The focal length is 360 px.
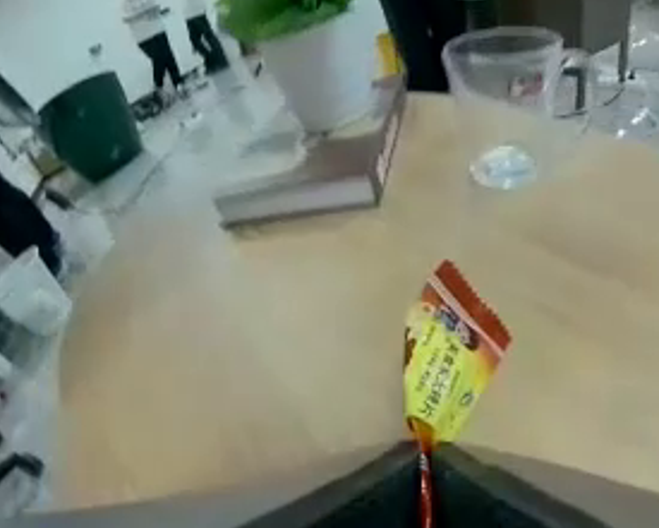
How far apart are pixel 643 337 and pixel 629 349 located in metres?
0.011

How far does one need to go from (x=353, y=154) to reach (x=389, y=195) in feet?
0.164

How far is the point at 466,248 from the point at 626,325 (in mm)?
109

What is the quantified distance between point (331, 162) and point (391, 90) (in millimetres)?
151

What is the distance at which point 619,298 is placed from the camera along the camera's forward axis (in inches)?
5.93

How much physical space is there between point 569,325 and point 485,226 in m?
0.094

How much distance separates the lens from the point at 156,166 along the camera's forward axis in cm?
241.5

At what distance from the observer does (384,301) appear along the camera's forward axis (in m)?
0.218

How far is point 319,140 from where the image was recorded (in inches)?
13.88

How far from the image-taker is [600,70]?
1264mm

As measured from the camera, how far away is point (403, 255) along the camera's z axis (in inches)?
9.41

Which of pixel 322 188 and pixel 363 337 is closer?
pixel 363 337

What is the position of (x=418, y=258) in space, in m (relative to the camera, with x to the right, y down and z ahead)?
(0.057, -0.004, 0.233)

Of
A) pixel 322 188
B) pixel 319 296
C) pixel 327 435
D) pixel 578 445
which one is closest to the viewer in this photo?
pixel 578 445

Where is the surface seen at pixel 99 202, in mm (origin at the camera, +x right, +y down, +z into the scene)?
(-1567, -400, 2376)

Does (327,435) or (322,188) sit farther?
(322,188)

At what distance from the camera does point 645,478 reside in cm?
9.4

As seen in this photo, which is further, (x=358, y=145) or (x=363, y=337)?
(x=358, y=145)

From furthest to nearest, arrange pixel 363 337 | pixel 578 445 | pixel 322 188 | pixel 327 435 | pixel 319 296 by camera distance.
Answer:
pixel 322 188
pixel 319 296
pixel 363 337
pixel 327 435
pixel 578 445

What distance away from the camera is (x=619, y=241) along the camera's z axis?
6.84 inches

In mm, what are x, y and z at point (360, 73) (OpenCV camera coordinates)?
(24, -188, 338)

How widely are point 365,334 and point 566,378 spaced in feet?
0.363

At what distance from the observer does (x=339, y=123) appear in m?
0.359
